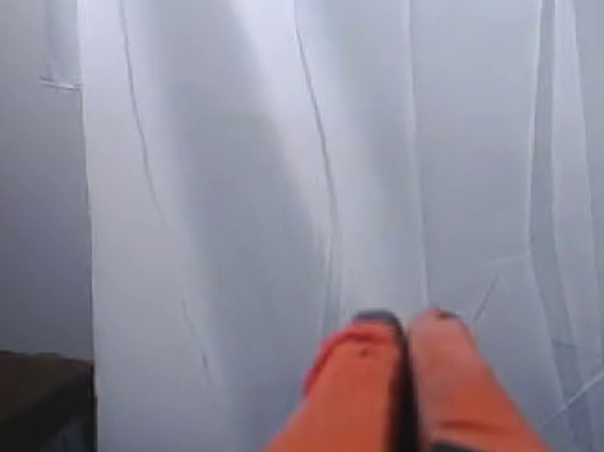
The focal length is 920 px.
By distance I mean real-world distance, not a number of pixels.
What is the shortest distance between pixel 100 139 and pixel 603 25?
0.458 m

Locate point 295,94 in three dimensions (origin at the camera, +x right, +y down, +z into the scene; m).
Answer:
(-0.006, -0.117, 0.821)

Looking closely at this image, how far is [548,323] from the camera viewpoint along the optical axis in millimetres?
823

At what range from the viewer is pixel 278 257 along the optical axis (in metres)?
0.849

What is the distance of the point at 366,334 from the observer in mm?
108

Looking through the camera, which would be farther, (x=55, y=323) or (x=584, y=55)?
(x=55, y=323)

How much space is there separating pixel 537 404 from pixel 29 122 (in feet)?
1.817

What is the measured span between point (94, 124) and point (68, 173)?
112 millimetres

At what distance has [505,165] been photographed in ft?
2.631

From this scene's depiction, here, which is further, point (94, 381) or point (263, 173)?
point (94, 381)

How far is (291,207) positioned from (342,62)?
0.138 meters

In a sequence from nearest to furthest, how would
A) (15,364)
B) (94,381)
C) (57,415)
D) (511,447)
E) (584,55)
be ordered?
(511,447) → (584,55) → (94,381) → (57,415) → (15,364)

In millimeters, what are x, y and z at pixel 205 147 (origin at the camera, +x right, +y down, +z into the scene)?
(-87, -71, 842)

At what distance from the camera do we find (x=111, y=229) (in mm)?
866

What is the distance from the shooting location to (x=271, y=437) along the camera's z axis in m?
0.871

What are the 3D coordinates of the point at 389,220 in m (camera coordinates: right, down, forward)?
(0.078, -0.005, 0.830)

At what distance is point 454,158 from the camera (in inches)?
31.83

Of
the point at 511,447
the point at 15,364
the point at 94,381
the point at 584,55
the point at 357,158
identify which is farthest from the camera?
the point at 15,364

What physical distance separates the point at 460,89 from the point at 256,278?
0.251m

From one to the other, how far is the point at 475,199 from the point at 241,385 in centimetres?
27.0

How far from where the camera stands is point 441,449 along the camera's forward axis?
86 millimetres

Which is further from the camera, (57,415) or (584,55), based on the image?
(57,415)

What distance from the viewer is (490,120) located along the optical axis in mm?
795
